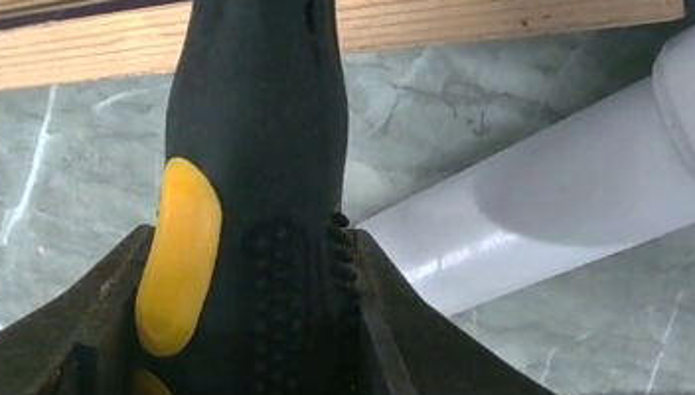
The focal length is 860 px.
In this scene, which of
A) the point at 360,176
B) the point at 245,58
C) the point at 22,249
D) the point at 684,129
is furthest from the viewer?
the point at 22,249

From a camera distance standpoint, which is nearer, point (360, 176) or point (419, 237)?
point (419, 237)

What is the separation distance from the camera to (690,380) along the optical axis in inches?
7.92

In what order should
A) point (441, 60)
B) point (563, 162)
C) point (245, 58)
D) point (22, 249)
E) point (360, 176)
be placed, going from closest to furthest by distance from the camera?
point (245, 58) < point (563, 162) < point (441, 60) < point (360, 176) < point (22, 249)

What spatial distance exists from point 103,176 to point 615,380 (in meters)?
0.139

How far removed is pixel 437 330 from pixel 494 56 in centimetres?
8.4

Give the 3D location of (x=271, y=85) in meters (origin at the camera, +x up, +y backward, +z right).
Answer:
(0.014, -0.106, -0.010)

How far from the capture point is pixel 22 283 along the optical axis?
0.276 m

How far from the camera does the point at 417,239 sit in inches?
6.86

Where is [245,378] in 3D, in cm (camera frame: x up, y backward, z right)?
(-2.2, -10.8, -1.3)

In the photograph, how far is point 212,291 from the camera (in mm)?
107

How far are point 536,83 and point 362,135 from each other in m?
0.041

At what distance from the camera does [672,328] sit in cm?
19.4

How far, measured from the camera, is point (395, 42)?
152mm

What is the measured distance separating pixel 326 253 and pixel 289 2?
0.032m

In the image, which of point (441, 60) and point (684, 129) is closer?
point (684, 129)

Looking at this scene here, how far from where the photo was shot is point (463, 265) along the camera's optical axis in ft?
0.553

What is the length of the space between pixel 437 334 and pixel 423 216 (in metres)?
0.079

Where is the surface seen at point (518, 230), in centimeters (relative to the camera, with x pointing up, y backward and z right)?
(-0.6, -16.0, 3.1)

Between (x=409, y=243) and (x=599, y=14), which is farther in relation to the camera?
(x=409, y=243)

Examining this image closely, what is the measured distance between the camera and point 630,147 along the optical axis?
14.3 centimetres

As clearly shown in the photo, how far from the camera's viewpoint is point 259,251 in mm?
107

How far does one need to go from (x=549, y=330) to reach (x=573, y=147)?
2.73 inches
